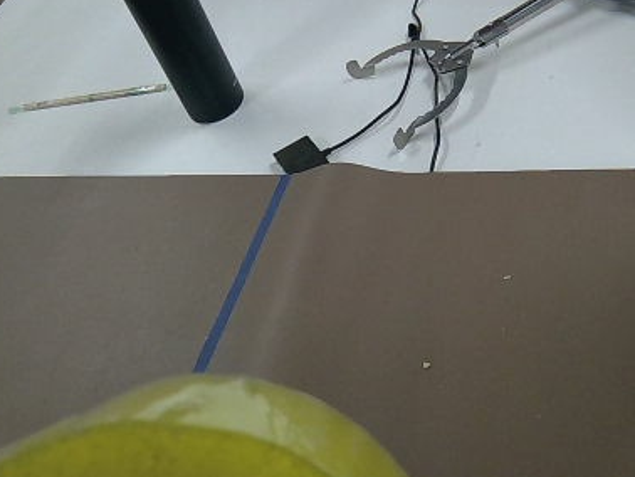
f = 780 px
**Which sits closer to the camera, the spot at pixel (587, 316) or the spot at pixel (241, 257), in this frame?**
spot at pixel (587, 316)

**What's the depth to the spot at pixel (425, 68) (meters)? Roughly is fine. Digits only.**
0.85

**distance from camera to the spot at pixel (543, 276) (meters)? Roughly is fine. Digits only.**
0.49

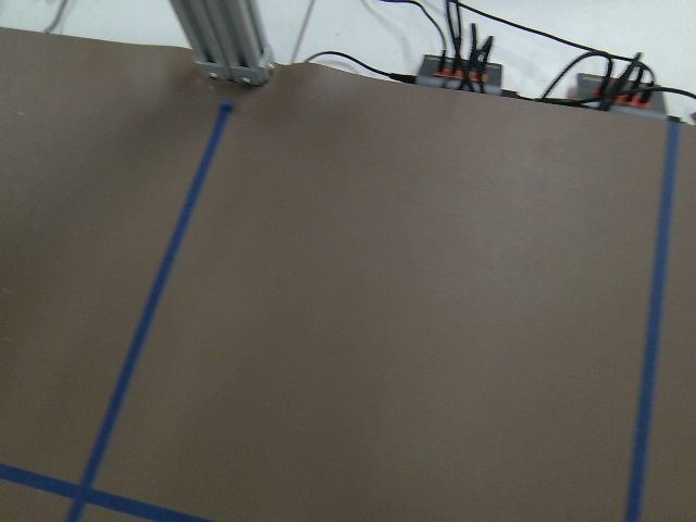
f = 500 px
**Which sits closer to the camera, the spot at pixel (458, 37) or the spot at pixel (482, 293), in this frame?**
spot at pixel (482, 293)

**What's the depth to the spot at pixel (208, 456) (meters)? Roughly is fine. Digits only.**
0.37

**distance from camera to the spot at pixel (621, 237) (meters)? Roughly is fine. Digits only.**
0.41

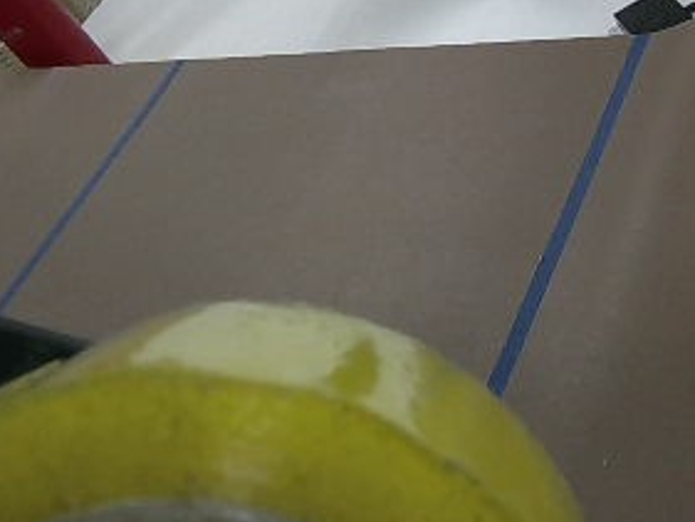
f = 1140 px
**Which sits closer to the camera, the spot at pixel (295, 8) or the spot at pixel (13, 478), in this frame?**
spot at pixel (13, 478)

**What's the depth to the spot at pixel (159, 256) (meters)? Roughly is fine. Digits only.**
0.74

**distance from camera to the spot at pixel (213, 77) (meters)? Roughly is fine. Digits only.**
0.86

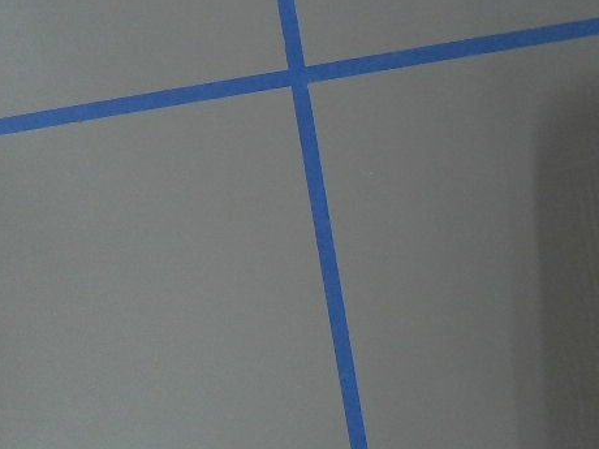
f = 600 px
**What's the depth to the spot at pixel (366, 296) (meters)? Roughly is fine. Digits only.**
0.36

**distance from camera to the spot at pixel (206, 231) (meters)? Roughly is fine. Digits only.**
0.36

